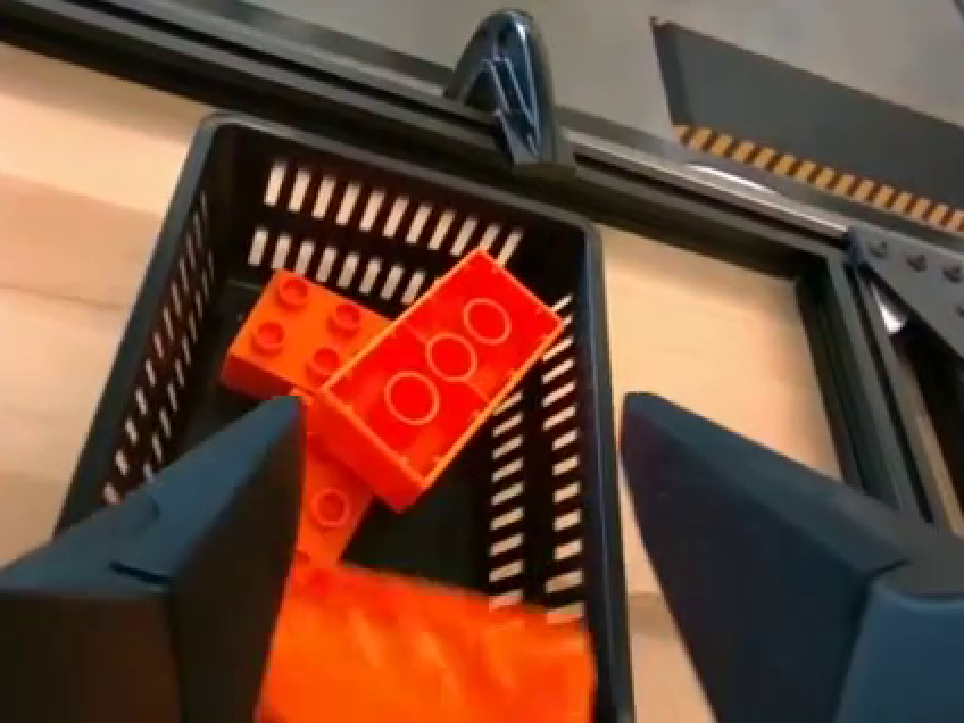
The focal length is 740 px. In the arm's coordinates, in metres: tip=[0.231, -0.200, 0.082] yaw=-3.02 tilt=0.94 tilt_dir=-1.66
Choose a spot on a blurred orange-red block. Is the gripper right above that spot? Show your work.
Blurred orange-red block: pixel (380, 655)
Going straight down, the gripper lands at: (357, 563)
Offset right in the image ≈ 0.000 m
Offset up in the image ≈ -0.023 m
Image right, in the arm's axes = (cos(yaw), sin(yaw)) = (cos(-3.02), sin(-3.02)) = (-0.993, -0.121)
Image up, in the arm's axes = (-sin(yaw), cos(yaw)) = (0.121, -0.993)
Move = offset right × image right + offset up × image up = 0.000 × (-0.993, -0.121) + (-0.023) × (0.121, -0.993) = (-0.003, 0.023) m
Target = tip + move = (0.231, -0.200) + (-0.003, 0.023) = (0.228, -0.177) m
Length of the move = √((-0.003)² + 0.023²) = 0.023 m
Lined up (within 0.02 m)? 0.023 ≥ 0.02, so no
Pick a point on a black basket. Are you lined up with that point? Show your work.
Black basket: pixel (201, 294)
Going straight down, the gripper lands at: (357, 563)
Offset right in the image ≈ -0.047 m
Offset up in the image ≈ 0.069 m
Image right, in the arm's axes = (cos(yaw), sin(yaw)) = (cos(-3.02), sin(-3.02)) = (-0.993, -0.121)
Image up, in the arm's axes = (-sin(yaw), cos(yaw)) = (0.121, -0.993)
Move = offset right × image right + offset up × image up = -0.047 × (-0.993, -0.121) + 0.069 × (0.121, -0.993) = (0.055, -0.063) m
Target = tip + move = (0.231, -0.200) + (0.055, -0.063) = (0.286, -0.263) m
Length of the move = √(0.055² + (-0.063)²) = 0.084 m
Lined up (within 0.02 m)? 0.084 ≥ 0.02, so no
